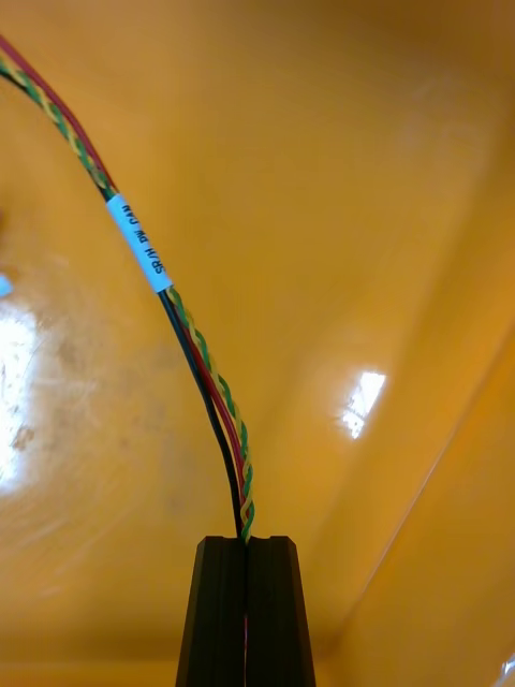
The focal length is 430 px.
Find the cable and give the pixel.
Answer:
(204, 359)

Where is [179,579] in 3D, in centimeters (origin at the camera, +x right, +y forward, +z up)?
(-3.1, 19.0, -10.7)

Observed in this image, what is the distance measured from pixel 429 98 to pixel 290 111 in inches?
1.71

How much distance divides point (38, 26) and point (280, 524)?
0.626ft

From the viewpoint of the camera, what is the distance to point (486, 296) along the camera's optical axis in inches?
6.22

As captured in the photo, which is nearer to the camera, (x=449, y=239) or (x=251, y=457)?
(x=449, y=239)

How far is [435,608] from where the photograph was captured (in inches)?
7.12

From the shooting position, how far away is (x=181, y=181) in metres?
0.123

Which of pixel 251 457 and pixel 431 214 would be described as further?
pixel 251 457

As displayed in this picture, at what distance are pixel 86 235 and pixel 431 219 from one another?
4.38 inches

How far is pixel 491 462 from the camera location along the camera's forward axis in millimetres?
169

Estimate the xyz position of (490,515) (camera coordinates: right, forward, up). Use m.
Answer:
(0.096, 0.167, -0.069)

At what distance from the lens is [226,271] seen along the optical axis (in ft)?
0.447

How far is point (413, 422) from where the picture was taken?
17.7 cm

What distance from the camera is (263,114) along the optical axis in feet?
0.393

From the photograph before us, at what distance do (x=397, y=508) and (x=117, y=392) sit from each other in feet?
0.456

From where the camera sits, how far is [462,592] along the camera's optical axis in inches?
6.74

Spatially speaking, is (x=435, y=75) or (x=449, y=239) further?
(x=449, y=239)
